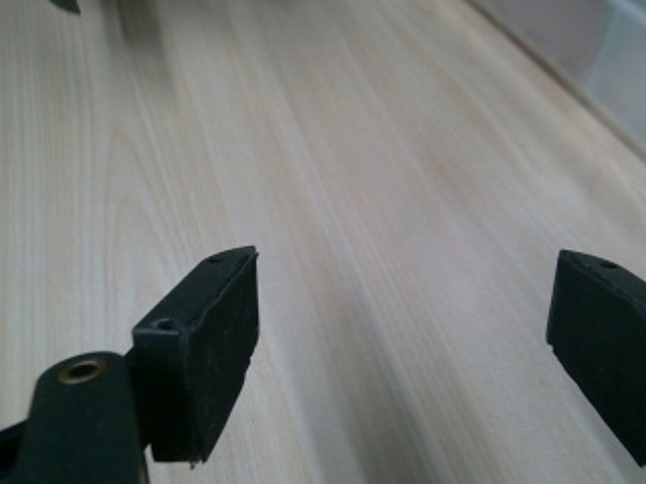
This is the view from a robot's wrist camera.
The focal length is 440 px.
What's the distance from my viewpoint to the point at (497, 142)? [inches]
around 7.2 inches
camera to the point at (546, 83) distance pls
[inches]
around 7.7 inches
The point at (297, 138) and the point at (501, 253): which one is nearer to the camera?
the point at (501, 253)
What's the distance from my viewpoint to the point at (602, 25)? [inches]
around 6.1 inches
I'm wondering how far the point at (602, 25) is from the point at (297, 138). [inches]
around 5.1 inches
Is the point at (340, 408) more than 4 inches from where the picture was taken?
yes
